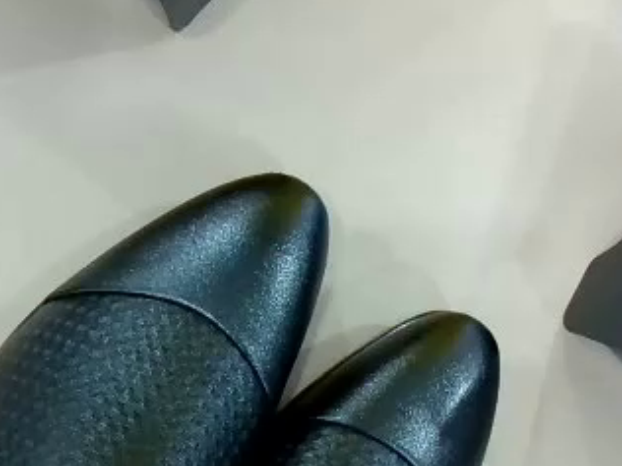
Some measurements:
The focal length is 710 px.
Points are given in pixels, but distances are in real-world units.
distance between the spot at (327, 179) and the spot at (109, 160): 87 mm
the spot at (109, 160) depth from viewpoint: 266 mm
distance camera to the spot at (434, 89): 311 mm
the spot at (172, 463)–the spot at (434, 89) distance: 199 mm
additional distance the spot at (489, 205) beyond the spot at (172, 463): 114 mm
camera depth of the spot at (384, 168): 295 mm
camera-to-spot at (327, 179) distance: 287 mm
Distance (the spot at (489, 205), the spot at (156, 376)): 168 mm
